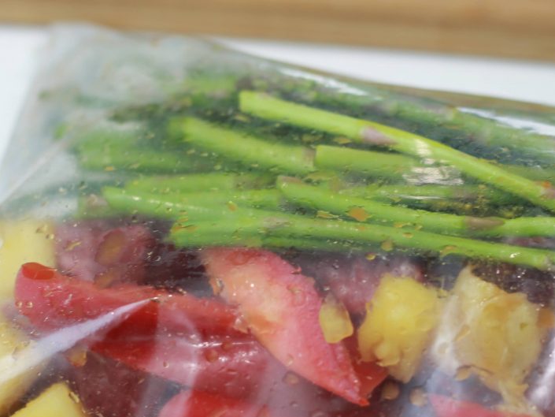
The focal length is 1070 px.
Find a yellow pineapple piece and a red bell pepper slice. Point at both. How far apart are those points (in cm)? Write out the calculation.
Yellow pineapple piece: pixel (491, 335), depth: about 30.6 cm
Red bell pepper slice: pixel (164, 334), depth: about 31.9 cm
Offset across the image: about 9.5 cm
Depth offset = 31.9 - 30.6 = 1.3 cm
Total distance = sqrt(offset across the image^2 + depth offset^2) = sqrt(9.5^2 + 1.3^2) = 9.6 cm
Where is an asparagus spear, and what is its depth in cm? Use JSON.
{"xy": [442, 220], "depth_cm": 32.1}
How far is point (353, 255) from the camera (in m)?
0.318
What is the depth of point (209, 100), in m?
0.392
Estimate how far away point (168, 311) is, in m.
0.319
